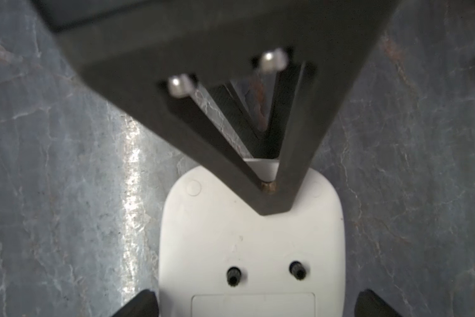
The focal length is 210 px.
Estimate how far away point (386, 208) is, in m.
0.145
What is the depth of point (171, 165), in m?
0.137
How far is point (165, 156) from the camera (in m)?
0.137
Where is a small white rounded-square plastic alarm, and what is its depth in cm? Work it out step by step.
Position in the image: (264, 309)
Opposite edges: (158, 264), (344, 269)
Size in pixels = √((344 − 158)² + (269 − 264)²) = 186 px
Actual size ≈ 8.6 cm
Distance = focal length × actual size ÷ size in pixels = 210 × 8.6 ÷ 186 = 9.7 cm
